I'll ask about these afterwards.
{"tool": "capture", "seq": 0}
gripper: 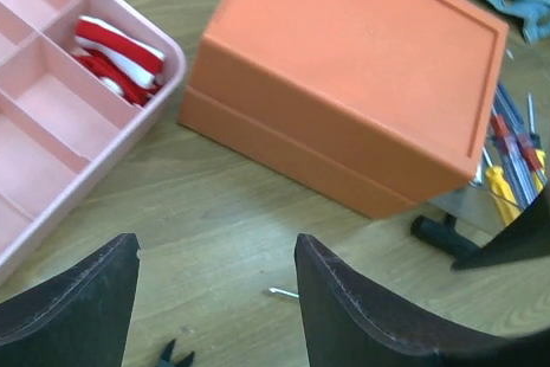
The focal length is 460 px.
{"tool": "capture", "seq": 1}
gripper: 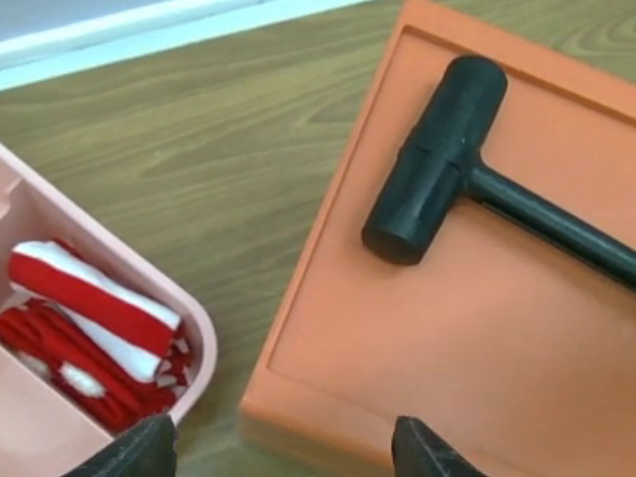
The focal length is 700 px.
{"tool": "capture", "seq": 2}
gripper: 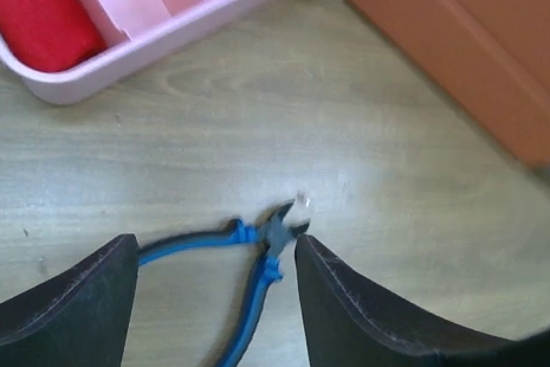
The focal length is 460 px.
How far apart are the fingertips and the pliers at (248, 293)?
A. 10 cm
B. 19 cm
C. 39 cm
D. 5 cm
B

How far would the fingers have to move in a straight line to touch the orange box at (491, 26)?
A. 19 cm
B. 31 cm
B

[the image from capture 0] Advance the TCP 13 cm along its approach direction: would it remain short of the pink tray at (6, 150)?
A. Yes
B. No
A

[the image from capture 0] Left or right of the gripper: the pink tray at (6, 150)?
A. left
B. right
A

